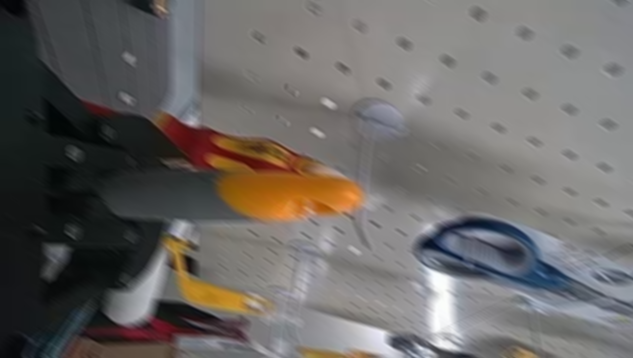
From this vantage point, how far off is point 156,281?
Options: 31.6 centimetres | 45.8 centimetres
31.6 centimetres

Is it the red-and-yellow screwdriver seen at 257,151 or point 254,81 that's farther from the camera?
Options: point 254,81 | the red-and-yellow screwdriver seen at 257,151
point 254,81

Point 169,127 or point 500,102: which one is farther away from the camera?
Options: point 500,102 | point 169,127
point 500,102

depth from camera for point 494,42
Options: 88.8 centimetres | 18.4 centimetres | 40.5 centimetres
18.4 centimetres

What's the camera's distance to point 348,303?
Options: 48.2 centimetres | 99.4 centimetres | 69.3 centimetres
48.2 centimetres

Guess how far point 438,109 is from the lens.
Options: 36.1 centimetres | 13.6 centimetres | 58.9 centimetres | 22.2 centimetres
22.2 centimetres

